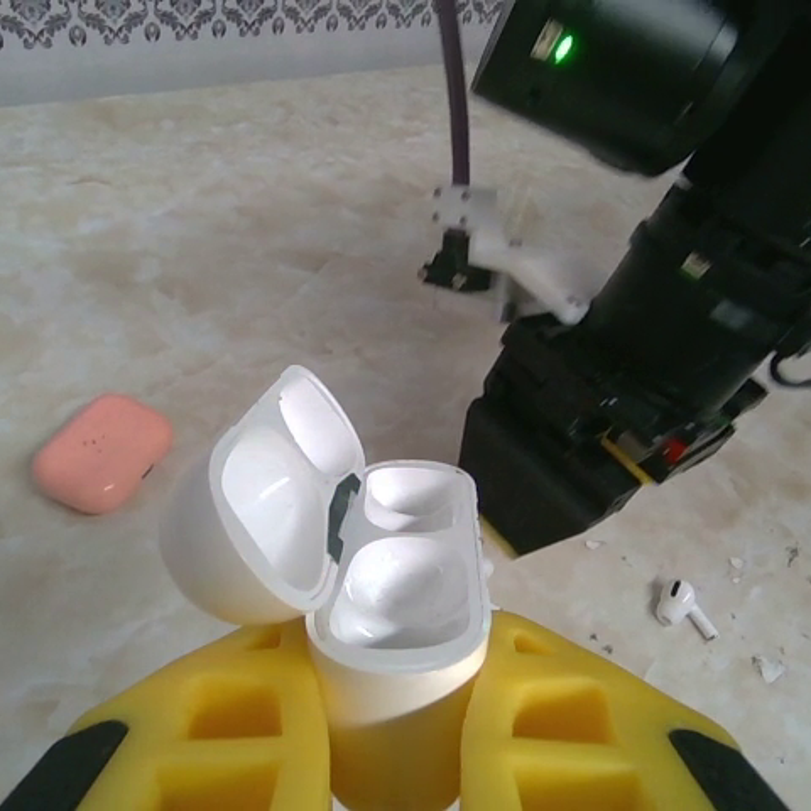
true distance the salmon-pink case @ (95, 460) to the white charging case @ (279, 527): 0.246 m
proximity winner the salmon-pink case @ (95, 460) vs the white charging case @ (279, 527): the white charging case
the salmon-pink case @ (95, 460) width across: 0.058 m
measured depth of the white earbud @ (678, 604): 0.314 m
